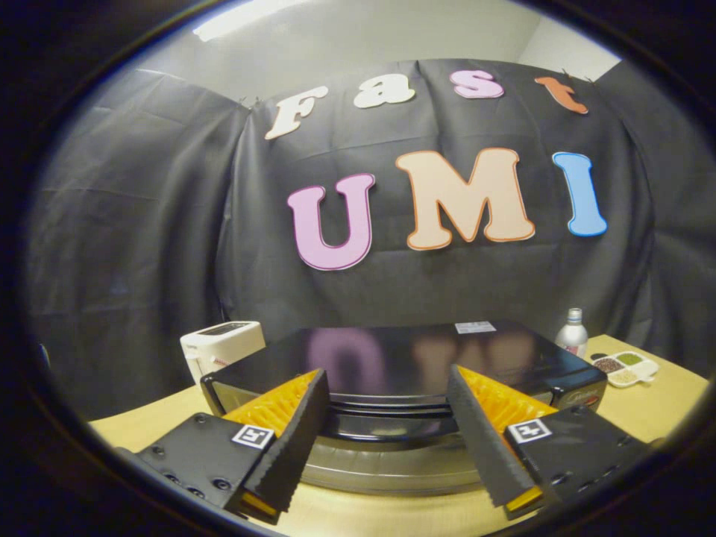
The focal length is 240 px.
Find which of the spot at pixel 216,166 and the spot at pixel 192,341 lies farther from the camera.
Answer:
The spot at pixel 216,166
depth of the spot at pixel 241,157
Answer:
Approximately 35.7 inches
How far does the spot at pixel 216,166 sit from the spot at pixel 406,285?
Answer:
Approximately 38.2 inches
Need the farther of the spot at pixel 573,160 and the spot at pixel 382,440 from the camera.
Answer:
The spot at pixel 573,160
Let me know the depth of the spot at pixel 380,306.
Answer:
Approximately 26.7 inches
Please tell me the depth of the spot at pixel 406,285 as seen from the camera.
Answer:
Approximately 25.5 inches
